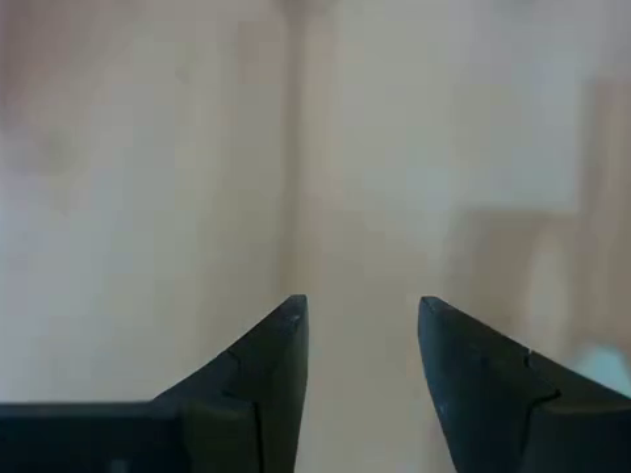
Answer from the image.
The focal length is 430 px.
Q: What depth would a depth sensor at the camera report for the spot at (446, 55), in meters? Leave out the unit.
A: 0.149
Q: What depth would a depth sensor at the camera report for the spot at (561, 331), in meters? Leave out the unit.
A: 0.142
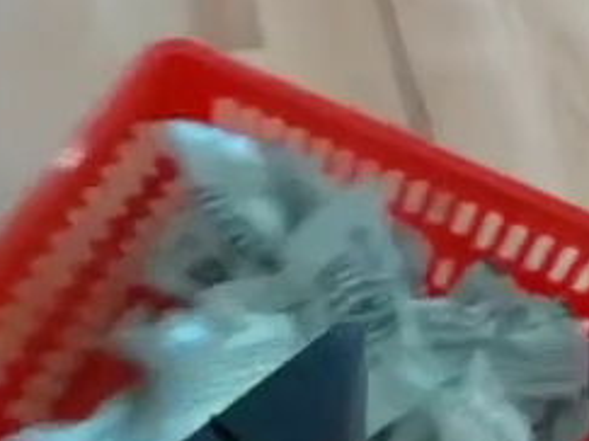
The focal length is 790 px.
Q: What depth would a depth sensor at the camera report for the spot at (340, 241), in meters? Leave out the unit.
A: 0.191
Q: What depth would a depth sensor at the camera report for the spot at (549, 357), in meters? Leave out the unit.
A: 0.189
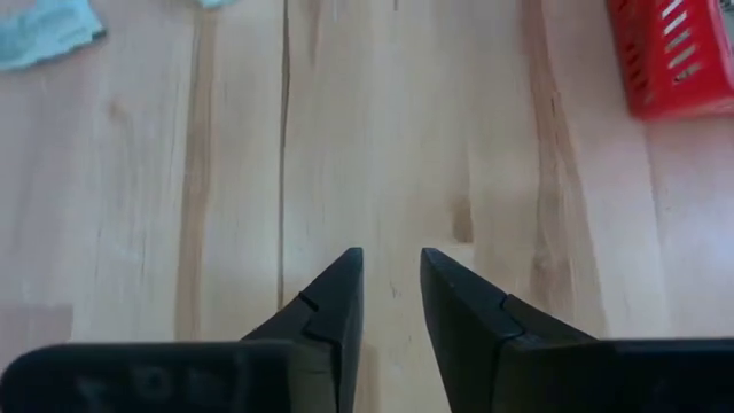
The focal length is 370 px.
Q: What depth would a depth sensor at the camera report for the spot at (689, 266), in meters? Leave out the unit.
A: 0.169
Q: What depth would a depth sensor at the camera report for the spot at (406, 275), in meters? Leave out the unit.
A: 0.165
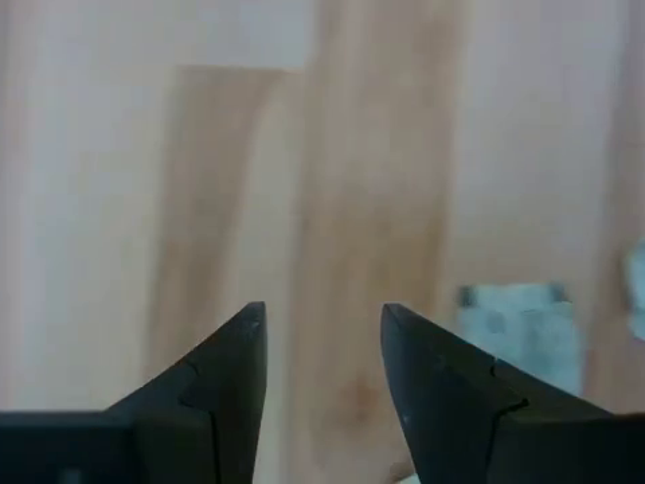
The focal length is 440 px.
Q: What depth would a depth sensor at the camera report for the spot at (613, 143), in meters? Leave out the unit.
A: 0.130
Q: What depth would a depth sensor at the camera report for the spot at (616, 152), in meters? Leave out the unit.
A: 0.131
